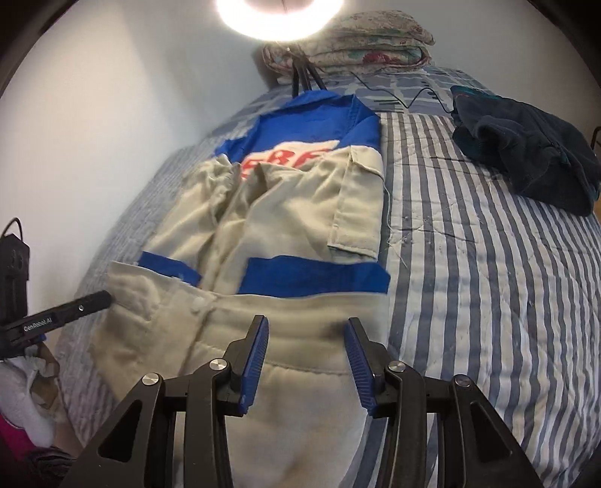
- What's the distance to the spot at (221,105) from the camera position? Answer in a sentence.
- The spot at (221,105) is at a depth of 716 mm.
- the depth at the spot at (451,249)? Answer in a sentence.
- In this image, the depth of the spot at (451,249) is roughly 179 mm.
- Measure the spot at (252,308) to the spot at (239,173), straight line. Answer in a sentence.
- Taking depth into account, the spot at (252,308) and the spot at (239,173) are 195 mm apart.
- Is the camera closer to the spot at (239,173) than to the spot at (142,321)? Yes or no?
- No.
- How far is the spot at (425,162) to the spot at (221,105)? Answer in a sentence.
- As the crow flies, the spot at (425,162) to the spot at (221,105) is 804 mm.
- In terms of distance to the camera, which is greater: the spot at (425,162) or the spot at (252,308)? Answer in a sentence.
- In terms of distance to the camera, between the spot at (425,162) and the spot at (252,308) the larger belongs to the spot at (425,162).
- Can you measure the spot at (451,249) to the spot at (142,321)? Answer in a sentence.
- The spot at (451,249) and the spot at (142,321) sit about 297 mm from each other.
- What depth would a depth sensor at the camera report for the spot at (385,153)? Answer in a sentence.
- The z-distance from the camera to the spot at (385,153) is 297 mm.
